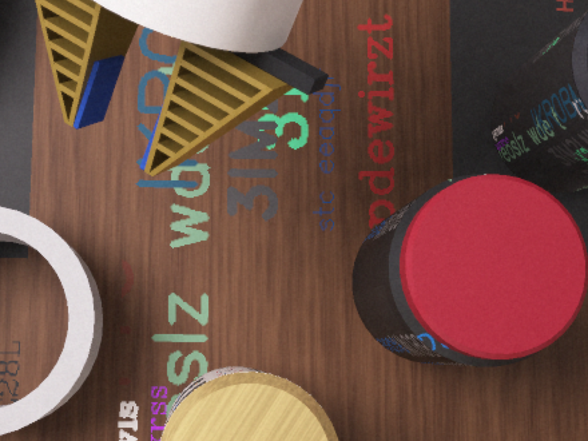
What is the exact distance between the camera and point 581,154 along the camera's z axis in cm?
46.0

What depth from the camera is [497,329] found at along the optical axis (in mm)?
407

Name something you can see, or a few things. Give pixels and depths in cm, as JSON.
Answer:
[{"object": "jar", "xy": [472, 273], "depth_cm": 40.8}]

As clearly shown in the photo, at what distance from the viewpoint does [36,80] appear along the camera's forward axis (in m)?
0.523

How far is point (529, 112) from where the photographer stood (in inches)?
18.85

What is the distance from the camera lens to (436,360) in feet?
1.493

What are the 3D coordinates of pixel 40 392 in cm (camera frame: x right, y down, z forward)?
(-10.6, 7.2, 46.0)

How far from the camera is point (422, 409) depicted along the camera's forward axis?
0.523 meters

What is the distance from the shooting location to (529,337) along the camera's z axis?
407 millimetres

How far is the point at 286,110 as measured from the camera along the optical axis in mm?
533
